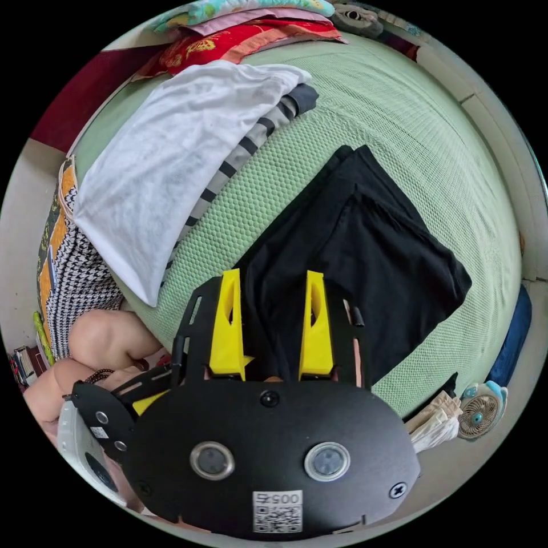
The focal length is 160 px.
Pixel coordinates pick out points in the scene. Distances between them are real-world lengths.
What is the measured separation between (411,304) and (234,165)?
0.879ft

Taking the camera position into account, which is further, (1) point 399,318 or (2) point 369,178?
(1) point 399,318

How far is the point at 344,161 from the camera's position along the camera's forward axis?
0.466 feet

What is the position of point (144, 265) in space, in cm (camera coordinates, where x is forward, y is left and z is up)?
(14.9, 15.2, 1.4)

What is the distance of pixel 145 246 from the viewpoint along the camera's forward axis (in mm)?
139

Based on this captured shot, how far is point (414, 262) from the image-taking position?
156 millimetres

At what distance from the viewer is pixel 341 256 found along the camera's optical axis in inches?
6.44

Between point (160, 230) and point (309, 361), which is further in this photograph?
point (160, 230)

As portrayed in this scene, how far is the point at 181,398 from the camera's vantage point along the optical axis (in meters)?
0.042

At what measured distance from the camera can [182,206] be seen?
0.126 metres

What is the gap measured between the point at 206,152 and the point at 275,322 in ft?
0.607

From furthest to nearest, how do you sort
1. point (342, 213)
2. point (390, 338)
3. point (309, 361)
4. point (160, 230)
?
point (390, 338) → point (342, 213) → point (160, 230) → point (309, 361)

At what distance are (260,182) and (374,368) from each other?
0.286 metres

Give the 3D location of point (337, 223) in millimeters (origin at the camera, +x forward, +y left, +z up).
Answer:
(156, -65, 57)

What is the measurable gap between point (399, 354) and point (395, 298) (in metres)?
0.093

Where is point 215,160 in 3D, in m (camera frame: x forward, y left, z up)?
(0.114, 0.053, 0.103)

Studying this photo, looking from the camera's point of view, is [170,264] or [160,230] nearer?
[160,230]

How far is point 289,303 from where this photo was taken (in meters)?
0.169

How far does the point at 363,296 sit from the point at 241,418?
0.176 m

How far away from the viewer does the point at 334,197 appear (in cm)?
15.0

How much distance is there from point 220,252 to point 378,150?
242 millimetres

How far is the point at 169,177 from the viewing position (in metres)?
0.118

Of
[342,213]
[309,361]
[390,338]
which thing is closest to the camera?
[309,361]
